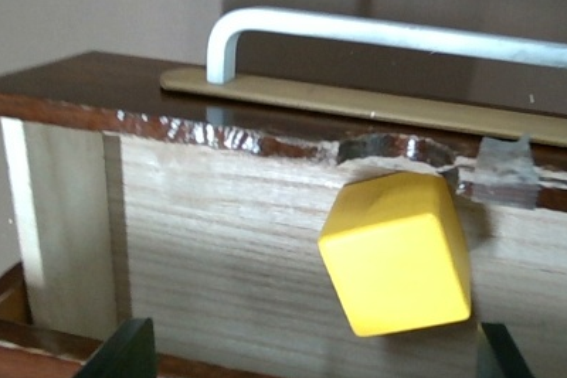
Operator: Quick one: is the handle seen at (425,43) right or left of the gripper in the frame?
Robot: right
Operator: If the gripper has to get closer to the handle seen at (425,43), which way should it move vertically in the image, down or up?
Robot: up
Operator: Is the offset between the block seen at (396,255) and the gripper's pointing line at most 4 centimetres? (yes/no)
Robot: yes
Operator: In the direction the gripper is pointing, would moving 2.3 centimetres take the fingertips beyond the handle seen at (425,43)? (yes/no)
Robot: no
